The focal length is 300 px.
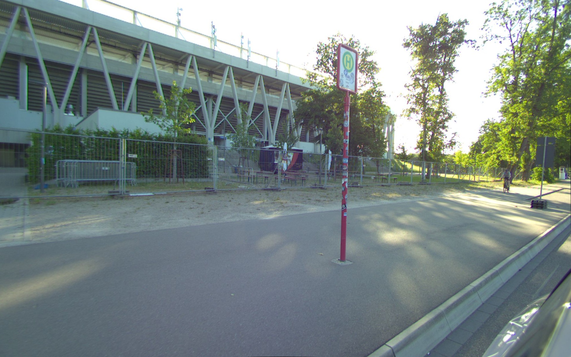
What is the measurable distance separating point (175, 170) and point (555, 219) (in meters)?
16.9

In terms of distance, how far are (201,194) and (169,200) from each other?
195cm

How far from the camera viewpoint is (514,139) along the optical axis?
35136 millimetres

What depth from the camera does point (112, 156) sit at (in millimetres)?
15093

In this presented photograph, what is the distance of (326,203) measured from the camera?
10.6m

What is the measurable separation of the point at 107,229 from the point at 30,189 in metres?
8.94

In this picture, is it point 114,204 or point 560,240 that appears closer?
point 560,240

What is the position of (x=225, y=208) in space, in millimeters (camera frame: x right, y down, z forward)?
(-1592, 915, 8388)

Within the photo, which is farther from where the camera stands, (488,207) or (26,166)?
(26,166)

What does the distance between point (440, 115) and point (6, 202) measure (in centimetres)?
4354

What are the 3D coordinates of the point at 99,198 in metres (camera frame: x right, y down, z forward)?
(-5.86, 0.74, 9.50)

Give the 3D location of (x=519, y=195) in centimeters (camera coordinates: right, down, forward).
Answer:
(1433, 119, 1777)

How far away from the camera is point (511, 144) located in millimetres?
35130

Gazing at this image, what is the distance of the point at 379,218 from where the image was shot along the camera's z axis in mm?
7967

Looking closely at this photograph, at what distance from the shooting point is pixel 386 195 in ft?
47.5

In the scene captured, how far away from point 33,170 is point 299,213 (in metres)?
12.7

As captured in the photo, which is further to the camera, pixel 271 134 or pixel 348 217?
pixel 271 134

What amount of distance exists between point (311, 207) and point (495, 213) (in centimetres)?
602

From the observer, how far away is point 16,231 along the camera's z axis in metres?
5.31

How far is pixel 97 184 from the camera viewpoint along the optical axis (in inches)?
521

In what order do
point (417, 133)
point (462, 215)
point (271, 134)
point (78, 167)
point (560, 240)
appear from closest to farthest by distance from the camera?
point (560, 240), point (462, 215), point (78, 167), point (417, 133), point (271, 134)

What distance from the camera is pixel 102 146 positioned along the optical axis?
15128 millimetres

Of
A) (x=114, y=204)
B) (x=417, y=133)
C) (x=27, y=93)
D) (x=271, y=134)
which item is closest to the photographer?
(x=114, y=204)
